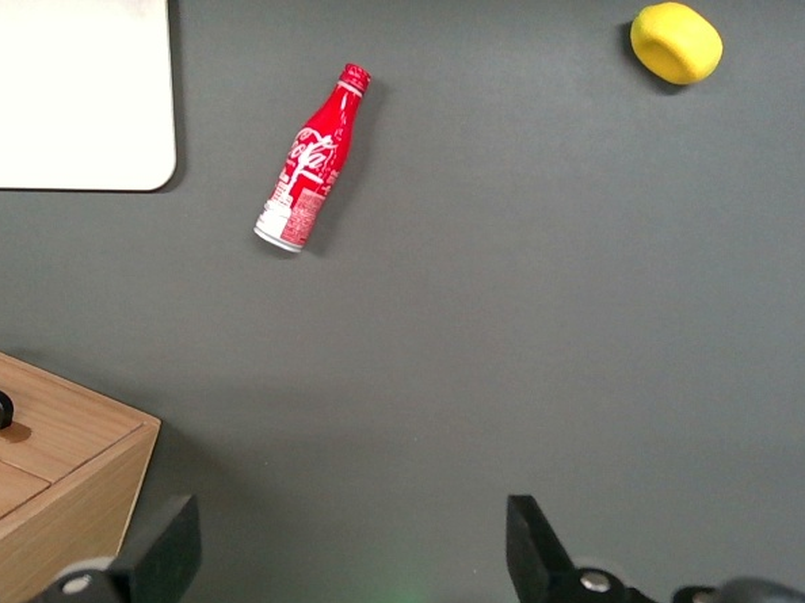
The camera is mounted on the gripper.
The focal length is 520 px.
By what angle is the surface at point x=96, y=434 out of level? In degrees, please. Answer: 90
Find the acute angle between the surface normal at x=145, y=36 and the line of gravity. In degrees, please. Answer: 1
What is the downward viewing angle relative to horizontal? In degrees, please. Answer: 81
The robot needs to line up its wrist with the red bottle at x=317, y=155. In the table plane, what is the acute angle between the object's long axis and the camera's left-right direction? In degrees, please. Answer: 61
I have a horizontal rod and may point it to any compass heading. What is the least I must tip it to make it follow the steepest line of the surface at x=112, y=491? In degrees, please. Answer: 88
